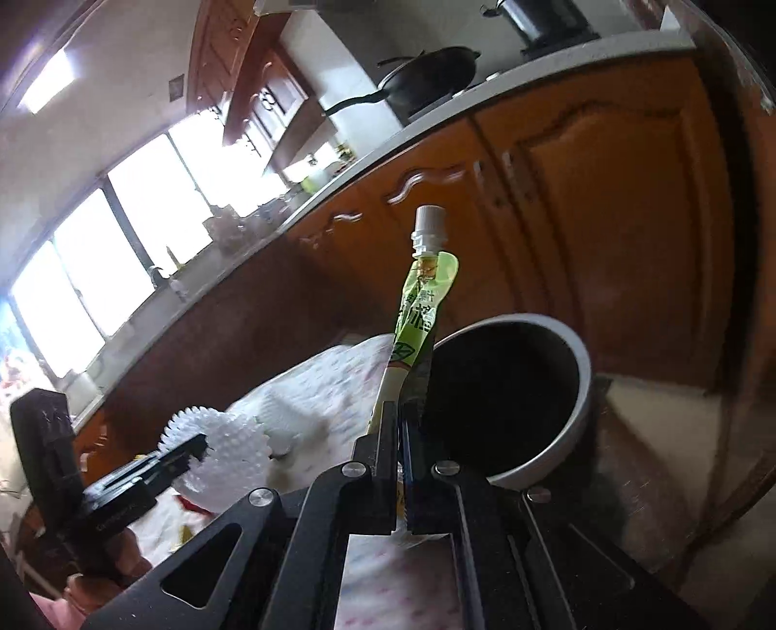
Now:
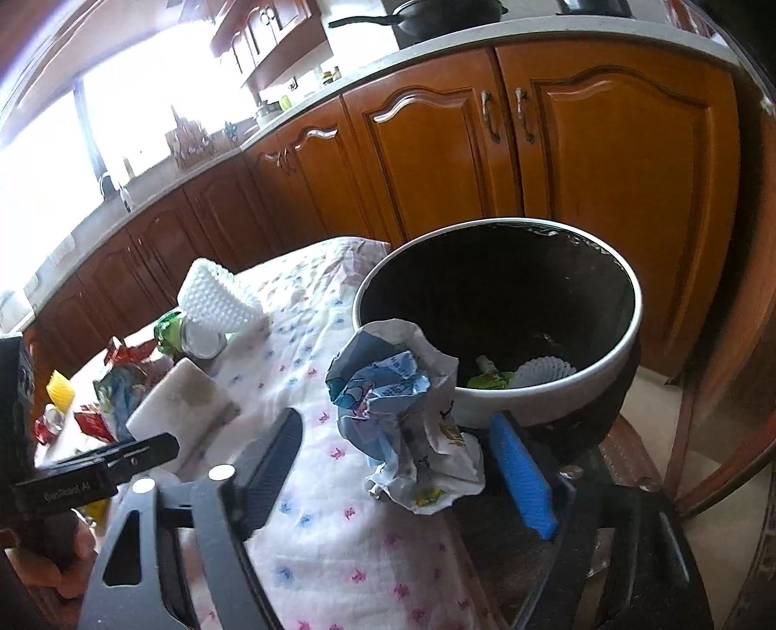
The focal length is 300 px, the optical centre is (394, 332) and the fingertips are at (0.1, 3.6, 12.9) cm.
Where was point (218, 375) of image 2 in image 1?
[294, 466]
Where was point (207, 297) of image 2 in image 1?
[279, 410]
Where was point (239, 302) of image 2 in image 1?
[303, 411]
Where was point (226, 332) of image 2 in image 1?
[295, 433]
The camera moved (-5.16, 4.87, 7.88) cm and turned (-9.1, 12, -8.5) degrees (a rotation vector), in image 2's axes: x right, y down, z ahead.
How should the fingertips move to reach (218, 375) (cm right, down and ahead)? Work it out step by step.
In image 1: (294, 466)
Lens distortion: too large to triangulate
Depth by eye ≈ 23.2 cm
Right of the camera ≈ -15.6 cm
Down from the camera ≈ 3.8 cm
Offset = (right, down, depth) - fingertips = (-15.6, 3.8, 23.2) - (0.1, 3.6, 12.9) = (-15.7, 0.2, 10.3) cm
Would closing now pinch that exact spot? no
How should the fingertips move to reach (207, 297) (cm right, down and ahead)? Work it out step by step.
In image 1: (279, 410)
Lens distortion: too large to triangulate
Depth by eye ≈ 21.7 cm
Right of the camera ≈ -15.9 cm
Down from the camera ≈ -3.0 cm
Offset = (right, down, depth) - fingertips = (-15.9, -3.0, 21.7) - (0.1, 3.6, 12.9) = (-16.0, -6.6, 8.8) cm
Would closing now pinch that exact spot? no
